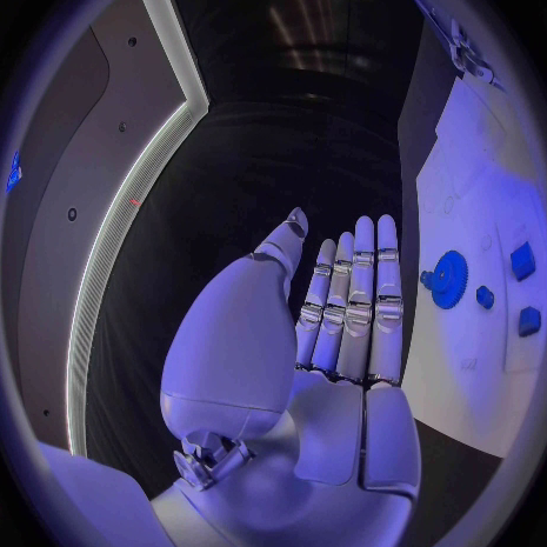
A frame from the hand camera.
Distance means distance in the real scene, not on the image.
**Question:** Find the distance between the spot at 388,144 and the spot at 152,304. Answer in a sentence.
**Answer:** Measured point to point, the spot at 388,144 and the spot at 152,304 are 1612mm apart.

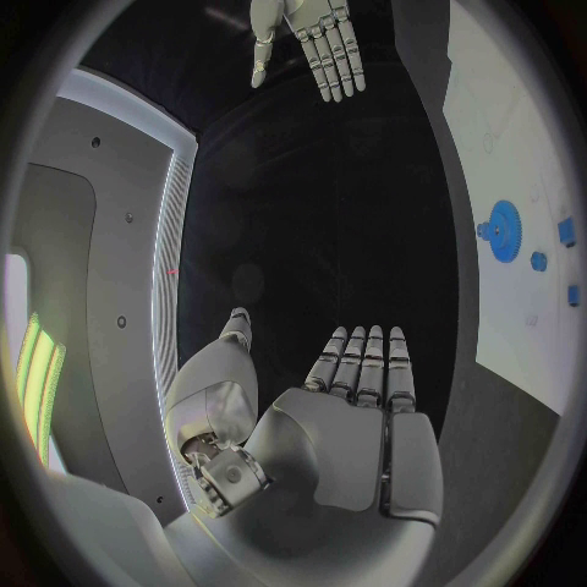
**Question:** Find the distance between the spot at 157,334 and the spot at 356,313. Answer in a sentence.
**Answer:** Measured point to point, the spot at 157,334 and the spot at 356,313 are 1421mm apart.

